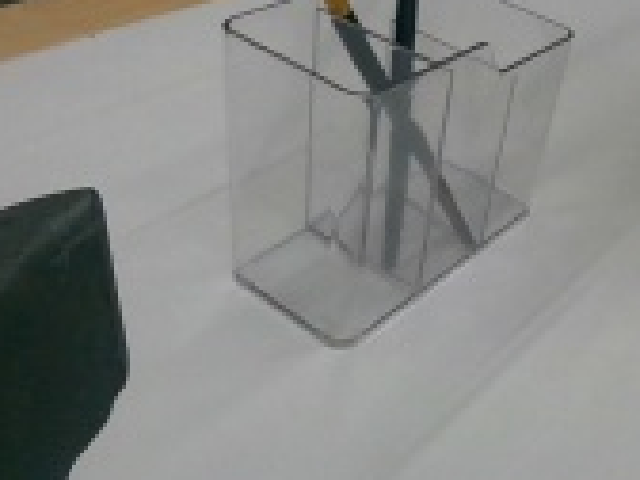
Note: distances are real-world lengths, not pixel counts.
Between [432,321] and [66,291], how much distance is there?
24.1cm

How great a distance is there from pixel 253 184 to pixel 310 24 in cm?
5.9

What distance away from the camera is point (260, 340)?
0.299m

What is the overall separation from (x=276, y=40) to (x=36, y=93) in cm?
18.7

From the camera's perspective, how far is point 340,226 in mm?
267

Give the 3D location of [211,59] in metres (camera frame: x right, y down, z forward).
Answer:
(-0.057, -0.098, 0.467)

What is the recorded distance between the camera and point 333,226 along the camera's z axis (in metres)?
0.270

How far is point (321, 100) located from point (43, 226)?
17.5 cm

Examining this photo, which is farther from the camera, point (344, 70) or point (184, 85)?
point (184, 85)

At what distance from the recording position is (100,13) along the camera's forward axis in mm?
541

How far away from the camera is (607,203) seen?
0.376 metres

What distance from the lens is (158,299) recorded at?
0.316 meters

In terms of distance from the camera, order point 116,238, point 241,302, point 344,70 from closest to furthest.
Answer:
point 344,70 < point 241,302 < point 116,238

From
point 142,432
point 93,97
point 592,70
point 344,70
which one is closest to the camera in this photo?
point 142,432

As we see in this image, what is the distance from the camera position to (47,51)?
0.461m

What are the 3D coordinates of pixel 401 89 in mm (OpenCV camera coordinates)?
(24, -44, 242)

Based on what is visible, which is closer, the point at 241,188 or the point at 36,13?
the point at 241,188

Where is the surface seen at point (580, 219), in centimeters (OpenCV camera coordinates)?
(11.9, -1.0, 36.4)

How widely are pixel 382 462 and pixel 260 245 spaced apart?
0.091m

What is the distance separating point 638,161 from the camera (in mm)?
406

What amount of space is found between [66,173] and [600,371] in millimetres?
237

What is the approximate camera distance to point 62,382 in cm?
7.8

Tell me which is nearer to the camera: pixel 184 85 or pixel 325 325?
pixel 325 325
